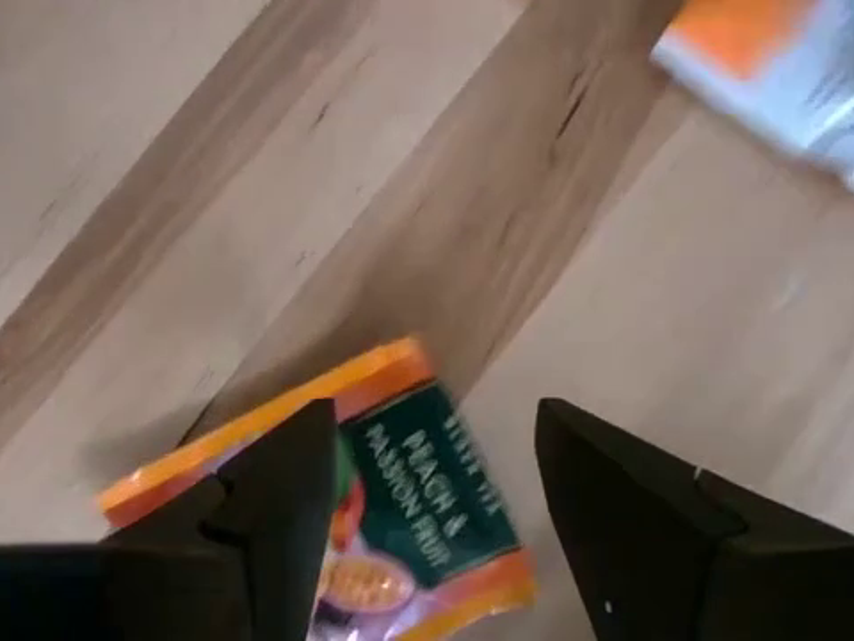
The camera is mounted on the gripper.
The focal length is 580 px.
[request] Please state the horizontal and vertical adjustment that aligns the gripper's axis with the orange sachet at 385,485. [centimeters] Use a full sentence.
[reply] The in-plane displacement between the gripper axis and the orange sachet at 385,485 amounts to 1.1 centimetres left and 1.9 centimetres down.
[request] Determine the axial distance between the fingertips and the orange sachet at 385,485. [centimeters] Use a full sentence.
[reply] Projected onto the approach axis, the distance from the fingertips to the orange sachet at 385,485 comes to 0.7 centimetres.
